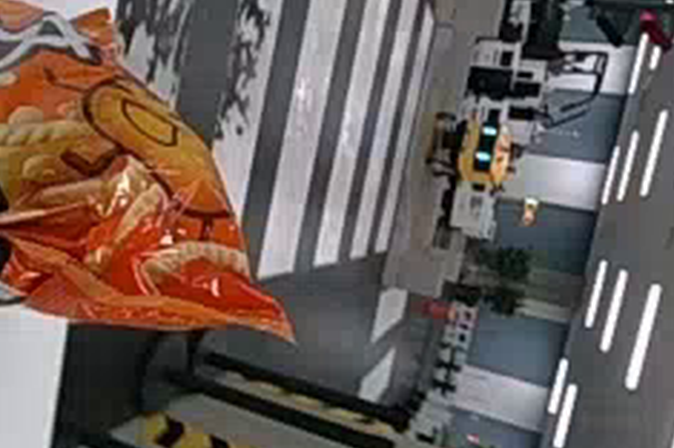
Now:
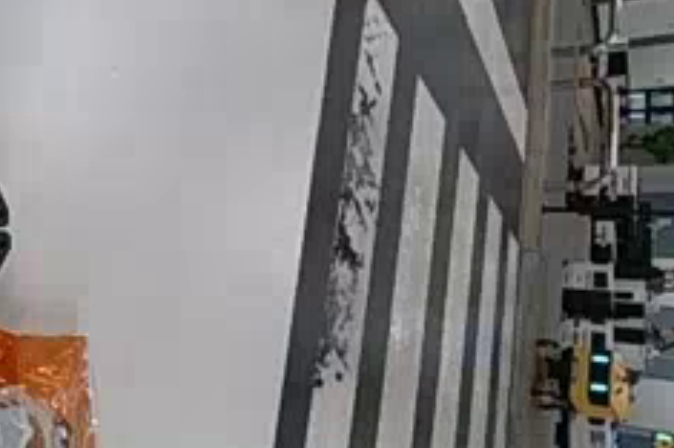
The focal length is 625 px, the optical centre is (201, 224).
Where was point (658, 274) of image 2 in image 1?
[559, 55]
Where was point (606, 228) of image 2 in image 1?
[522, 7]
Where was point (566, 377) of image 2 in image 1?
[457, 147]
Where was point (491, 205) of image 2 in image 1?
out of view
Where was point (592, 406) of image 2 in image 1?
[475, 173]
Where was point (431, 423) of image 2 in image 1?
[327, 180]
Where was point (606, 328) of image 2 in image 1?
[503, 106]
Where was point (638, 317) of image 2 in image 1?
[533, 96]
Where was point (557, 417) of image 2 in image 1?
[445, 184]
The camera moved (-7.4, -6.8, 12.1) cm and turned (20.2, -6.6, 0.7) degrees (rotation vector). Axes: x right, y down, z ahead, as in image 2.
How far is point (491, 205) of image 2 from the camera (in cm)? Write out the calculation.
In image 1: out of view, so can't triangulate
Depth by eye ≈ 470.6 cm
